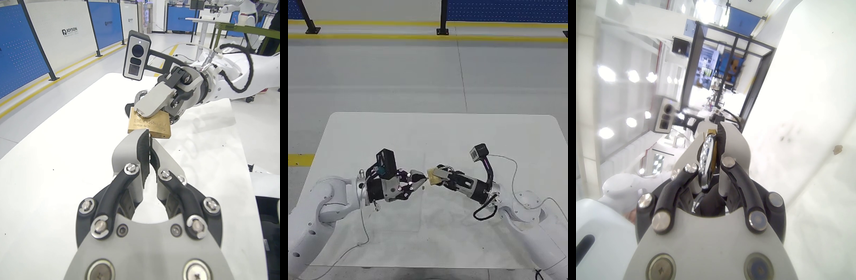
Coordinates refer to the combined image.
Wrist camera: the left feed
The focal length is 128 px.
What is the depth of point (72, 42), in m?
2.282
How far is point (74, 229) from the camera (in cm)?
20.0
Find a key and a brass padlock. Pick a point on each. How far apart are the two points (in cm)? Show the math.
Key: at (150, 136), depth ≈ 13.2 cm
Brass padlock: at (149, 124), depth ≈ 13.0 cm
Offset in the image plane ≈ 1.2 cm
Depth offset = 13.2 − 13.0 = 0.2 cm
Straight-line distance = √(offset in the image plane² + depth offset²) = √(1.2² + 0.2²) = 1.2 cm
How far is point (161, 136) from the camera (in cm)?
13.3
